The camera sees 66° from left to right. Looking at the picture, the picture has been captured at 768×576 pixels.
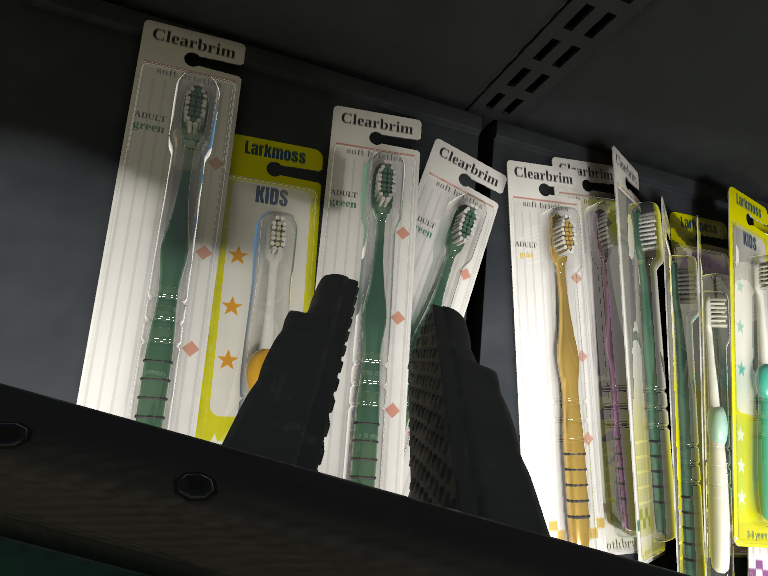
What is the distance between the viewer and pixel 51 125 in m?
0.276

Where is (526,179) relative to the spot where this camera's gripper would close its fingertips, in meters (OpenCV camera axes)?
(0.086, -0.077, 0.171)

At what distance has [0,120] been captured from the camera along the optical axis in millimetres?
269

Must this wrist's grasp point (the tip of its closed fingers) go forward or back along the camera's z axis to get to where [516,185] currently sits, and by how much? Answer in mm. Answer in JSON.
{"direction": "forward", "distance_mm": 168}

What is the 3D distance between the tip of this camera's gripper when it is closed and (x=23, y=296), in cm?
17.2

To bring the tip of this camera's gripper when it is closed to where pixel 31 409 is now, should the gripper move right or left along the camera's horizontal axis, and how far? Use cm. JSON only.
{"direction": "left", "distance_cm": 4.1}

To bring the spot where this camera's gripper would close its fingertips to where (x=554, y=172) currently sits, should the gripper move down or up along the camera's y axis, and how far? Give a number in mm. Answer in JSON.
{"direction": "up", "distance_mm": 83}

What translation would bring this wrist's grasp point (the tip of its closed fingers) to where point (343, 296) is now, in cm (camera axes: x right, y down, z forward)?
(-1.1, -0.9, -2.1)

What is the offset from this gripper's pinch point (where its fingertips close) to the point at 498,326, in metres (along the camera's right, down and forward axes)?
(0.064, 0.010, 0.148)

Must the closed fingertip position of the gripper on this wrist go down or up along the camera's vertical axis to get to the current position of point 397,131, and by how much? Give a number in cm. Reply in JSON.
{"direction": "up", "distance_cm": 9.9}

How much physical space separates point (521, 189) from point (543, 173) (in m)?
0.020

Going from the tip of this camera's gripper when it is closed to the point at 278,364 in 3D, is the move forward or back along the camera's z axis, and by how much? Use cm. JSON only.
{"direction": "back", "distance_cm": 6.8}

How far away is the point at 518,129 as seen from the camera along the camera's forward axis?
14.33 inches

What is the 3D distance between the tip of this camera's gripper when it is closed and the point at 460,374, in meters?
0.051

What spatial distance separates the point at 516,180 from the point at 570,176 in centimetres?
3.9

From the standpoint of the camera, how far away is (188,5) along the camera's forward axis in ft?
0.965

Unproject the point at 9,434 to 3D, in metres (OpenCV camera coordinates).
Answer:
(-0.040, 0.016, 0.063)

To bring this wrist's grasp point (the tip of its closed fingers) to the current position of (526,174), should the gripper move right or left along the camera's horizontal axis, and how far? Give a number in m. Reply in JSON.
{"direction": "right", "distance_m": 0.086}

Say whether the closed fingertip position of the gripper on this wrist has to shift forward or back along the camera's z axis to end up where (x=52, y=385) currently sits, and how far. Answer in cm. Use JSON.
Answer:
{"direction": "forward", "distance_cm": 6.8}
